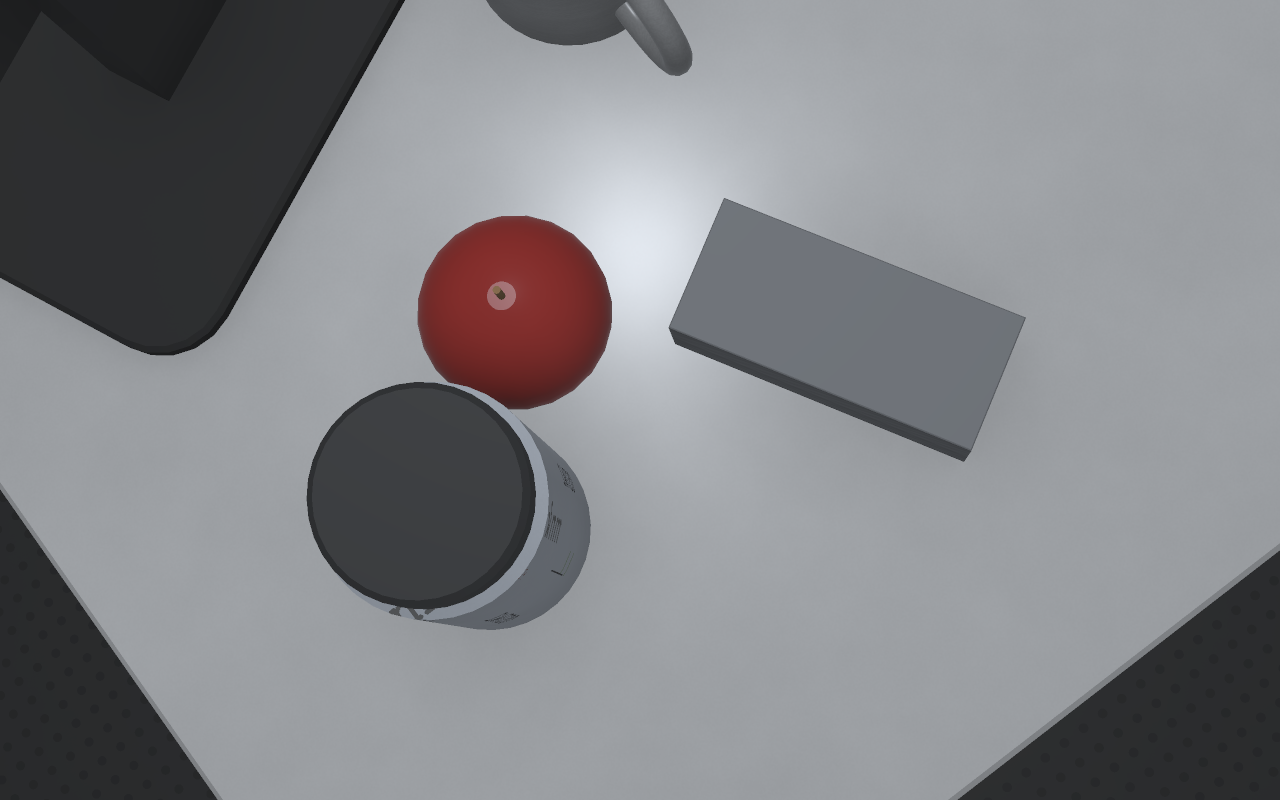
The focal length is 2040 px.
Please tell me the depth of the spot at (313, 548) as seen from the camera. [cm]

It's about 70.3 centimeters away.

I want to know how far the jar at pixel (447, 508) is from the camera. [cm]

I'd estimate 56.2 centimeters.

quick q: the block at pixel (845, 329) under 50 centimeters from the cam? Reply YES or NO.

NO

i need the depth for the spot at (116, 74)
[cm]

Estimated at 72.2 centimeters.

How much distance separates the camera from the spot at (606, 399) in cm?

70.1 centimeters from the camera.

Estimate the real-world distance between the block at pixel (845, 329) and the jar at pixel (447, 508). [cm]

It comes to 16.6 centimeters.

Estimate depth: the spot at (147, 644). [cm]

About 70.3 centimeters.

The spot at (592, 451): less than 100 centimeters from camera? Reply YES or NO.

YES

